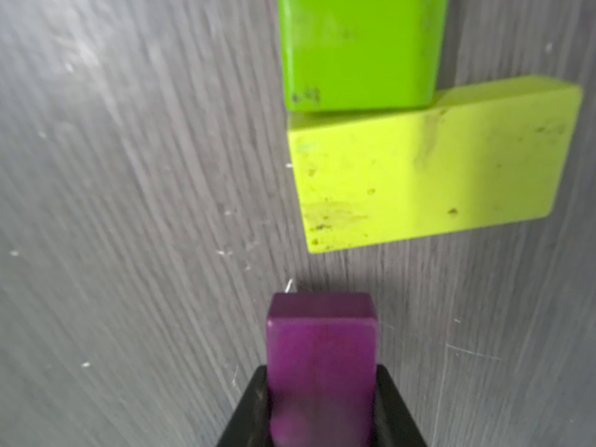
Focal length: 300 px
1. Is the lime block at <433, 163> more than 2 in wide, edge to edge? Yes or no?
No
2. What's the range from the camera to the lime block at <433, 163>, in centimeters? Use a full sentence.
The lime block at <433, 163> sits 6.3 cm from the camera.
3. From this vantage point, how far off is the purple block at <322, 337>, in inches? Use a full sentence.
The purple block at <322, 337> sits 2.9 in from the camera.
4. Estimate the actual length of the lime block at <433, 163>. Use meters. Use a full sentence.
Judging from the image, the lime block at <433, 163> is about 0.058 m long.
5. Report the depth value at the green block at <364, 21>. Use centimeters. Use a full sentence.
The green block at <364, 21> lies at roughly 5.3 cm from the camera.
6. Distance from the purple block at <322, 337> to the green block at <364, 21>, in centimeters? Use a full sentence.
As the crow flies, the green block at <364, 21> to the purple block at <322, 337> is 6.4 cm.
